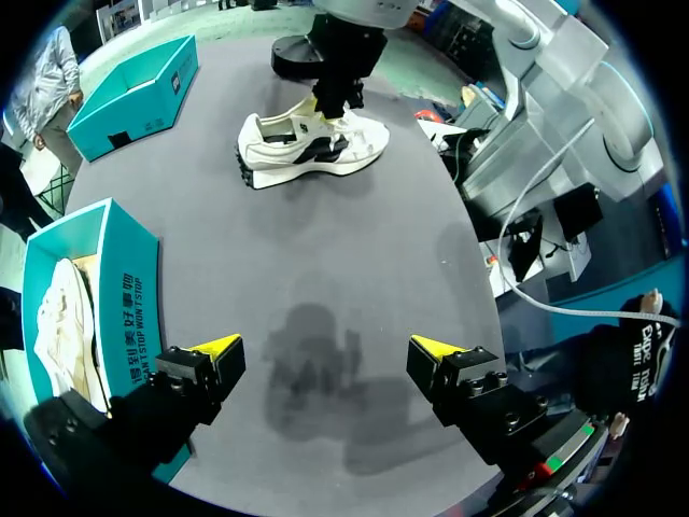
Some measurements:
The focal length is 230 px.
the surface at column 322, row 405 camera depth:
0.281 meters
the surface at column 352, row 239 camera depth:
0.367 meters
the surface at column 353, row 281 camera depth:
0.347 meters
